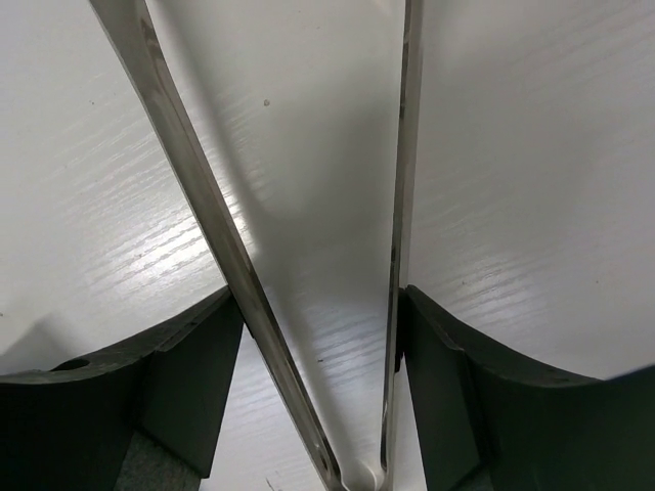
How far away does the point at x=455, y=263 sit from the point where this was shot, in inches? Roughly is fine. Spell it out.
six inches
Depth estimate for the point at x=423, y=71, please. In inches, please. Roughly is fine. Spell it out.
five inches
Based on this photo, what's the distance between the point at x=542, y=249 and the point at x=413, y=54, in inches? Roughly is fine. Spell it out.
three inches
How far into the scene is the point at x=584, y=23, counting from the camera, in inches? Roughly is fine. Spell it out.
five inches
Let me know whether the point at x=311, y=115 is farther from the camera than 3 inches.
yep
How far away from the viewer does the point at x=123, y=17 sit, in inches? Roughly is fine. Spell it out.
five inches
Please compute the straight-line distance between the point at x=584, y=23 and the point at x=455, y=263. In inches, please. Roughly is fine. Spell it out.
three inches
For the log: distance between the point at x=423, y=71 and the point at x=123, y=17, in inches? Roughly is fine. Spell it out.
four inches
